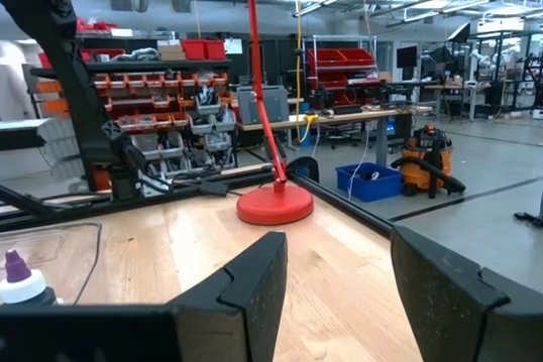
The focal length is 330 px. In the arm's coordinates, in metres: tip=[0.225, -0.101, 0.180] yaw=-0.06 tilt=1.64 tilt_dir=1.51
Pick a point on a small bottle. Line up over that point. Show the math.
Small bottle: pixel (25, 290)
Spot straight below the gripper: below the image
Offset right in the image ≈ -0.244 m
Offset up in the image ≈ 0.124 m
Image right, in the arm's axes = (cos(yaw), sin(yaw)) = (cos(-0.06), sin(-0.06)) = (0.998, -0.060)
Image up, in the arm's axes = (-sin(yaw), cos(yaw)) = (0.060, 0.998)
Move = offset right * image right + offset up * image up = -0.244 * (0.998, -0.060) + 0.124 * (0.060, 0.998) = (-0.236, 0.138) m
Goal = tip + move = (0.225, -0.101) + (-0.236, 0.138) = (-0.011, 0.037) m
Distance to move = sqrt((-0.236)^2 + 0.138^2) = 0.273 m
Lined up already (within 0.02 m)? 0.273 >= 0.02, so no
